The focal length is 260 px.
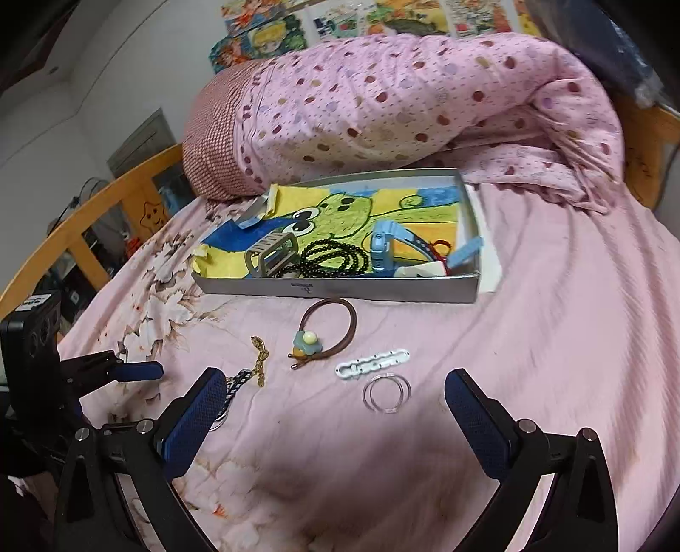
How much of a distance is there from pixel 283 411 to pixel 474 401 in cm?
14.7

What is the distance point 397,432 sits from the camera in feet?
0.49

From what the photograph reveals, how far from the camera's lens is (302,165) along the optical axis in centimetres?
42.5

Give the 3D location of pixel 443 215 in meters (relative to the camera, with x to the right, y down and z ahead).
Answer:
(0.141, -0.105, 0.310)

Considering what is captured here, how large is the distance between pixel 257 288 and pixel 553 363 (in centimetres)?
29.1

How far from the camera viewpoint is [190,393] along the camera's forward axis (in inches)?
3.21

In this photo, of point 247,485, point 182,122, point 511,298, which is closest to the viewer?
point 247,485

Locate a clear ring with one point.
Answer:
[387, 393]

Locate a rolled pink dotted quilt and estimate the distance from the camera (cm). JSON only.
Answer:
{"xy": [404, 102], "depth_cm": 27.1}

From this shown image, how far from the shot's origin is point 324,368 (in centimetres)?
20.5

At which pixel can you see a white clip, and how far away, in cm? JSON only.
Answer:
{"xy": [373, 363], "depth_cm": 19.4}

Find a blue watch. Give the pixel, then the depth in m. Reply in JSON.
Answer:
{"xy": [383, 249], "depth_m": 0.221}

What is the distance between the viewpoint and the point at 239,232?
40.1 centimetres

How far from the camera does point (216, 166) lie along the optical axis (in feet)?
1.58

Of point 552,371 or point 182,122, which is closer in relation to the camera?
point 552,371

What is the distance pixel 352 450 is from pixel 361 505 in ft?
0.13

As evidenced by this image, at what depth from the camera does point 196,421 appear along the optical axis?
7.6 centimetres

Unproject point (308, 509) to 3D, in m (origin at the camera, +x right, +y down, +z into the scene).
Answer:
(-0.017, 0.134, 0.123)

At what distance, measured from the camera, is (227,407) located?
19.9 cm

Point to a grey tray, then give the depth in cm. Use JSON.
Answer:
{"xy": [336, 291], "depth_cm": 24.4}

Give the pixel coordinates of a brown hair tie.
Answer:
(327, 333)

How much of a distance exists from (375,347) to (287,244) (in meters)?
0.16

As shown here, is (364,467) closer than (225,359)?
Yes
